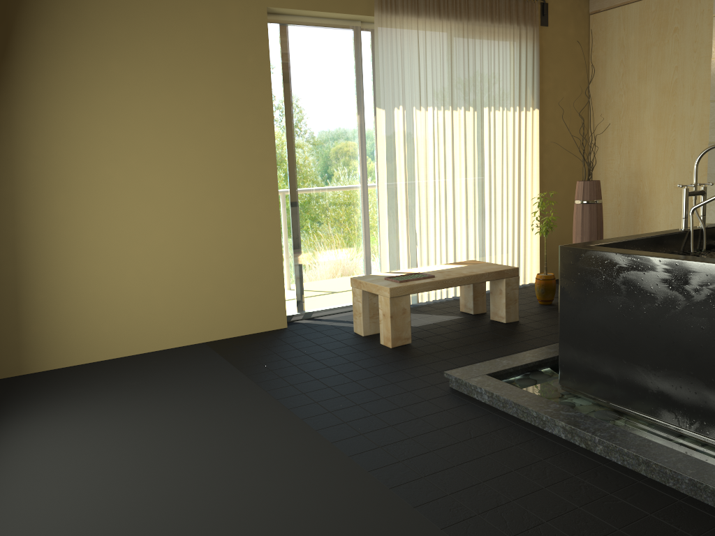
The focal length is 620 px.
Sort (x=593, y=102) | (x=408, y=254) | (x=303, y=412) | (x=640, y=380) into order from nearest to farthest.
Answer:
(x=640, y=380) < (x=303, y=412) < (x=408, y=254) < (x=593, y=102)

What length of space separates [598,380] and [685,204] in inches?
47.1

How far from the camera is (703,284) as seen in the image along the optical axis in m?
2.39

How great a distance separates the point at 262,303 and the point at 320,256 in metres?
0.66

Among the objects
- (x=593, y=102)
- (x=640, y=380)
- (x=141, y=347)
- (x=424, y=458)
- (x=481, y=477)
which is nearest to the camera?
(x=481, y=477)

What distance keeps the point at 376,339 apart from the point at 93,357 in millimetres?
1855

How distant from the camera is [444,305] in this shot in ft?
16.9

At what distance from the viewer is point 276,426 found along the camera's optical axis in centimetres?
288

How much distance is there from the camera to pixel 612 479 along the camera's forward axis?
2.26m

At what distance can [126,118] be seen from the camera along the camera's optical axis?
396 cm

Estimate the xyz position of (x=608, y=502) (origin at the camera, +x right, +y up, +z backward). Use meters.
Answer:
(0.86, -0.83, -2.12)

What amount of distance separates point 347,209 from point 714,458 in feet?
10.6

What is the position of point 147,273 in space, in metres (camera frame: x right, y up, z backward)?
(-1.40, -0.10, -4.13)

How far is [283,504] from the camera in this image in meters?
2.20

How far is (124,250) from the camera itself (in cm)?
404

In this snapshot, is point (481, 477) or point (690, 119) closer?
point (481, 477)

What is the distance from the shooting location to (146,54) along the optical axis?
3.98 metres

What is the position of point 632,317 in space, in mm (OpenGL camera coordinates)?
(1193, -255, -2689)

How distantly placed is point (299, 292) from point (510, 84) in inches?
103

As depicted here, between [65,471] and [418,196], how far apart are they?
3.38 metres

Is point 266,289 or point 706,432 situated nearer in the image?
point 706,432

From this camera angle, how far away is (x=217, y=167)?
14.1 feet
